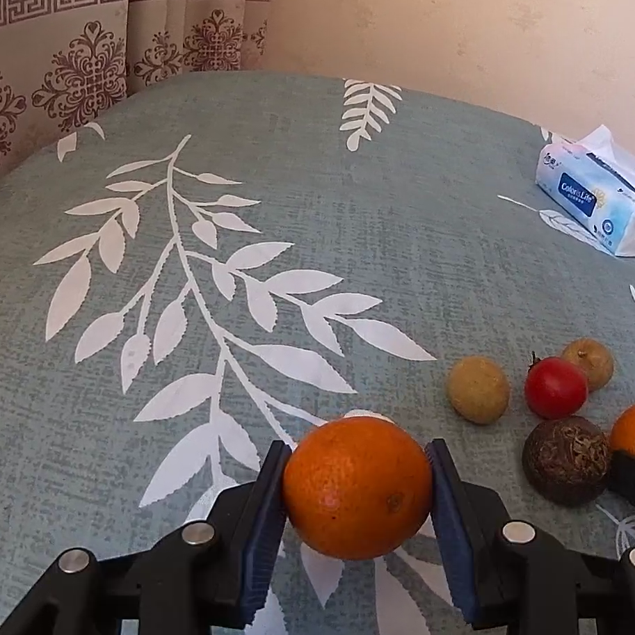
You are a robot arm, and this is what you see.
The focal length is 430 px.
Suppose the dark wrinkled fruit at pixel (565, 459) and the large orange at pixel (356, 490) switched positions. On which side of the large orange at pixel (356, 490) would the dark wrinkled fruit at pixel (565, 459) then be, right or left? Left.
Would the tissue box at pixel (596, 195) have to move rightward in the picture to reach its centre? No.
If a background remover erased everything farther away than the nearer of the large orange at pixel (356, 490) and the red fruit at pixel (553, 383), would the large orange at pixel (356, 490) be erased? No.
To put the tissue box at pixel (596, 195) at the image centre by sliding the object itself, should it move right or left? Left.
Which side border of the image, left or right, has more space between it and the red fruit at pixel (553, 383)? Left.
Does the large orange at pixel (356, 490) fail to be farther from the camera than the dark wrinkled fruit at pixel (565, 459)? Yes.
